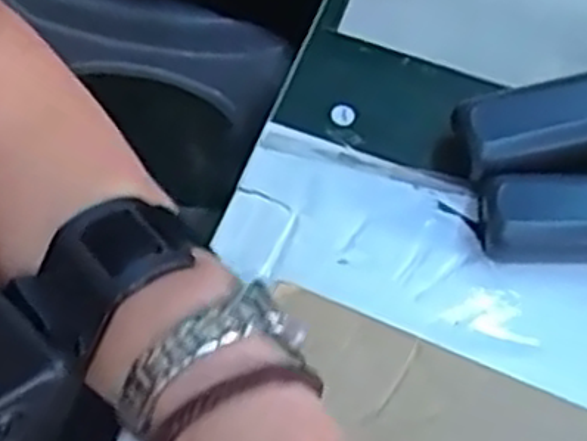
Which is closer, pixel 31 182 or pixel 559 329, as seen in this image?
pixel 31 182

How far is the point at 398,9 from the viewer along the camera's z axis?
474 mm

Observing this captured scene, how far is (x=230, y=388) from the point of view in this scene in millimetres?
271

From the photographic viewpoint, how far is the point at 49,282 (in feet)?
0.98

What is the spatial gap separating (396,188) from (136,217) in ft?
0.53

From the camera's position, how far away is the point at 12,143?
0.33m

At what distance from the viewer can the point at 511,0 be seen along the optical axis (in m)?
0.48

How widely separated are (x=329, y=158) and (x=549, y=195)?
9.8cm

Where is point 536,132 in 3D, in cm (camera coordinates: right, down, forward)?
(10.4, -3.8, 41.2)

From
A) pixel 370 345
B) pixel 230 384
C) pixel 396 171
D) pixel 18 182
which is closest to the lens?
pixel 230 384

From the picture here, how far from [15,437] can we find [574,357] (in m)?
0.23

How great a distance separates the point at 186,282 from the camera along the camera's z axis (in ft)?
0.96

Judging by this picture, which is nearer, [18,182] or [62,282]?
[62,282]

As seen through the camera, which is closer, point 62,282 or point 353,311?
point 62,282

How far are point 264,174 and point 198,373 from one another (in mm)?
169

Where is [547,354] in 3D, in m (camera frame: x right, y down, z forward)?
(0.104, 0.054, 0.403)

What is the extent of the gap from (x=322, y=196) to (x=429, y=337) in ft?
0.25

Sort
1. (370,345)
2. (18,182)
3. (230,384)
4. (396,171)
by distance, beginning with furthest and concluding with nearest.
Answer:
(396,171)
(370,345)
(18,182)
(230,384)

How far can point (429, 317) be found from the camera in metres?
0.41

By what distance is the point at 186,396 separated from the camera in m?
0.27

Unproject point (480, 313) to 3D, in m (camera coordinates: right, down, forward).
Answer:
(0.077, 0.038, 0.407)

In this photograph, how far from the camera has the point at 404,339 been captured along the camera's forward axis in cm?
39.6

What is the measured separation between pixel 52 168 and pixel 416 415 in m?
0.17
